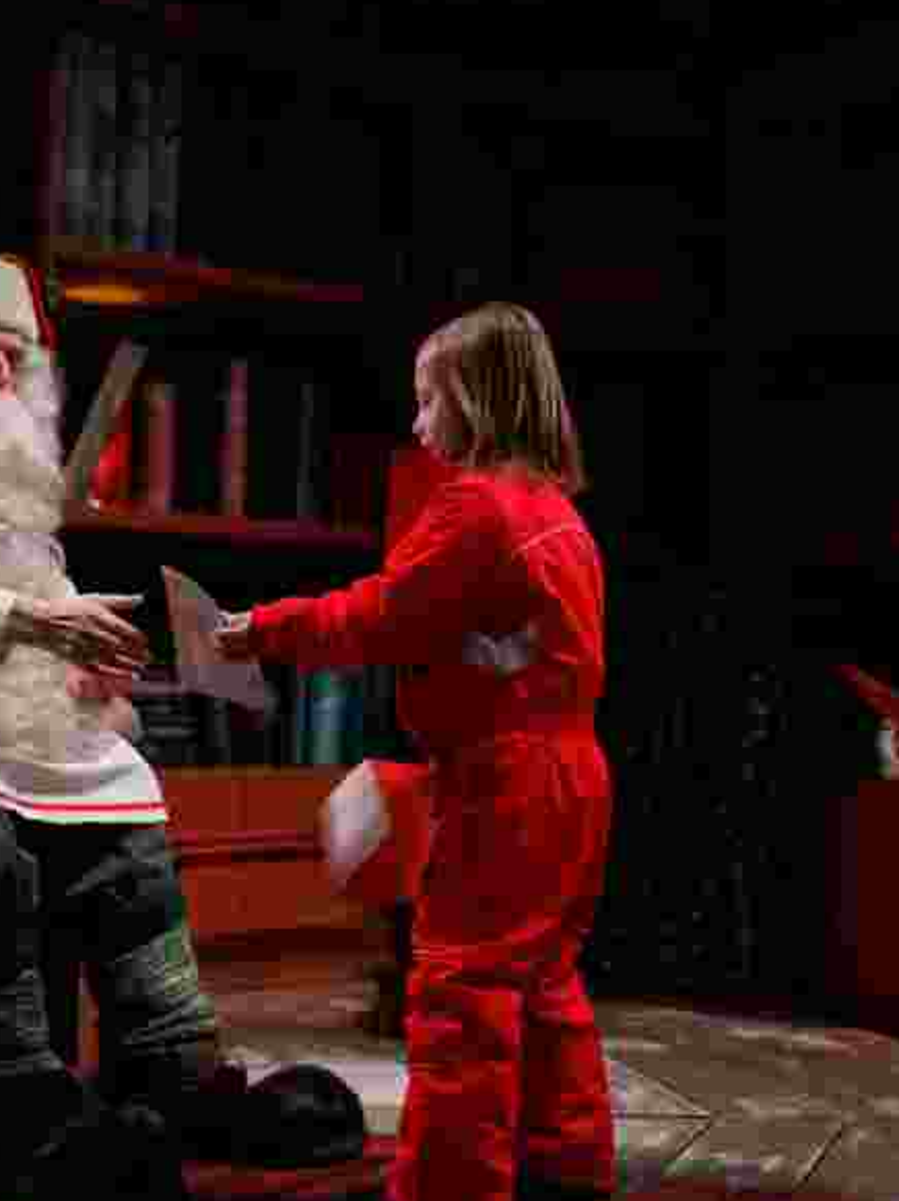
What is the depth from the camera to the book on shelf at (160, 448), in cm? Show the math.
Edges: (162, 381), (158, 515)
Physical size across the line of sight ≈ 27.9 cm
Apparent size = √((162 - 158)² + (515 - 381)²) = 134 px
Focal length ≈ 1760 px
Depth = focal length · physical size / apparent size = 1760 · 27.9 / 134 = 366.4 cm
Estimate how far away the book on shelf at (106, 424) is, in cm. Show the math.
Edges: (143, 344), (72, 511)
Physical size across the line of sight ≈ 29.9 cm
Apparent size = √((143 - 72)² + (511 - 344)²) = 181 px
Depth = focal length · physical size / apparent size = 1760 · 29.9 / 181 = 290.7 cm
